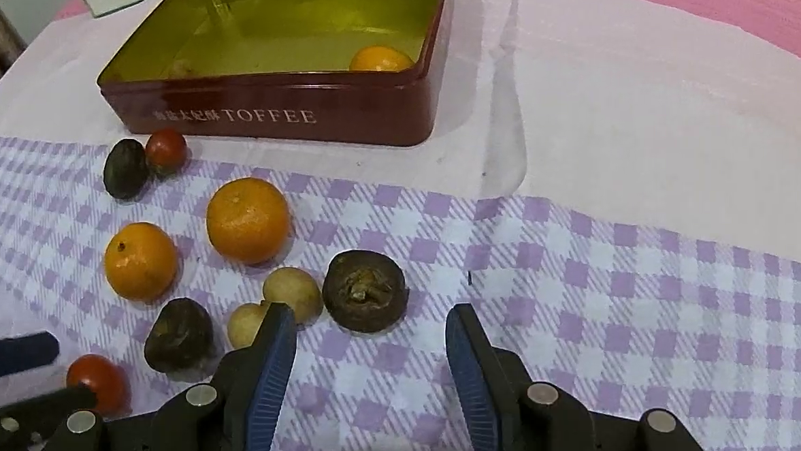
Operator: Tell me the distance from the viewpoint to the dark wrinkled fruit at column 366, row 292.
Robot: ~16.6 cm.
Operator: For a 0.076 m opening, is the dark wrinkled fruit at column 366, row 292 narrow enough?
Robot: Yes.
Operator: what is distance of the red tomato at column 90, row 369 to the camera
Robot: ~16.0 cm.
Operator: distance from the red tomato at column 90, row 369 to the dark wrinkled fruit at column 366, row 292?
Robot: ~14.2 cm.
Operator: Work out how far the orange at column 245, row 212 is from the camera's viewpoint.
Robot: ~18.7 cm.
